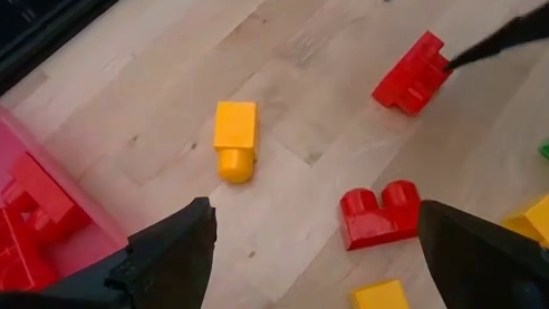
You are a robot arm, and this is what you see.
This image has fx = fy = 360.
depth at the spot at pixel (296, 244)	0.278 meters
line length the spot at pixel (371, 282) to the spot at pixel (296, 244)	0.062 meters
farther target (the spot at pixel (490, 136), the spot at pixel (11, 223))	The spot at pixel (490, 136)
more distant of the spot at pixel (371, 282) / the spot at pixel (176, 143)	The spot at pixel (176, 143)
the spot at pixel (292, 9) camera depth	0.352 meters
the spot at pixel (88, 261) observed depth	0.278 meters
